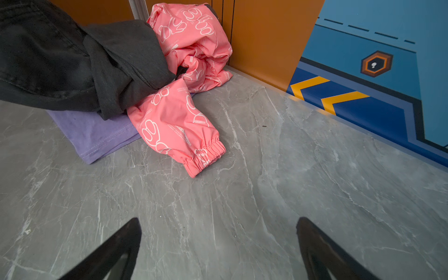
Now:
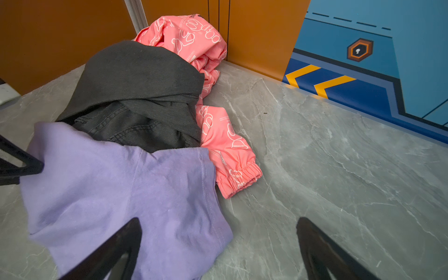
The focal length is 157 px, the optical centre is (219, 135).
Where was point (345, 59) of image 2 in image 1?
[359, 73]
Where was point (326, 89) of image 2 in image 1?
[334, 105]
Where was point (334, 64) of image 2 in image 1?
[346, 78]
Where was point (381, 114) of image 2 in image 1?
[395, 138]
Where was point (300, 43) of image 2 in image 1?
[309, 52]
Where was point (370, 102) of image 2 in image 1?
[384, 123]
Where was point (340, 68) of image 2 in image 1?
[352, 83]
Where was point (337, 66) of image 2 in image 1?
[348, 80]
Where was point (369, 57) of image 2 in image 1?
[387, 73]
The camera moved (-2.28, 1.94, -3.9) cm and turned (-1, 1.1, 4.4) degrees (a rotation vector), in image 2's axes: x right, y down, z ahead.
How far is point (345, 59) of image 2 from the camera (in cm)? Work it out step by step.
In image 1: (359, 73)
Lens distortion: small, but non-square pixels can throw off triangulation
Depth by eye ≈ 37.6 cm
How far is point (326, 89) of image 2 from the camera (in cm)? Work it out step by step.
In image 1: (334, 105)
Lens distortion: small
Without the rotation = (334, 105) rotated by (1, -1.1, -4.4) degrees = (327, 94)
Parallax in y = 94 - 89 = 5 px, too small to triangulate
Depth by eye ≈ 44.2 cm
